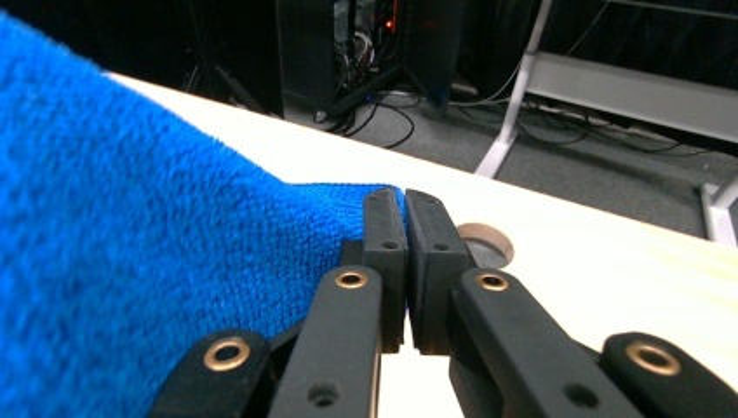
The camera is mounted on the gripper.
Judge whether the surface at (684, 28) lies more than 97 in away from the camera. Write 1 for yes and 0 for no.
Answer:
0
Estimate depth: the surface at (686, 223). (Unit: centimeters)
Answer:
123.5
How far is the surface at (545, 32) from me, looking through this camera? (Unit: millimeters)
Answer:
1250
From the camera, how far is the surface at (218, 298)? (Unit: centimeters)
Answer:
8.4
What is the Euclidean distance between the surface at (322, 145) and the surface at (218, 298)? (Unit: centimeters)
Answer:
31.1
